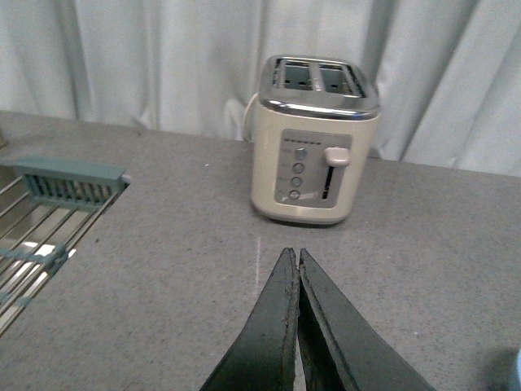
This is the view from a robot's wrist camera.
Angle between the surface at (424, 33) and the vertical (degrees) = 4
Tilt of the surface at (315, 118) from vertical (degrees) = 11
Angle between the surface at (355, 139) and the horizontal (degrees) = 84
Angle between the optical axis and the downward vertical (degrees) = 54
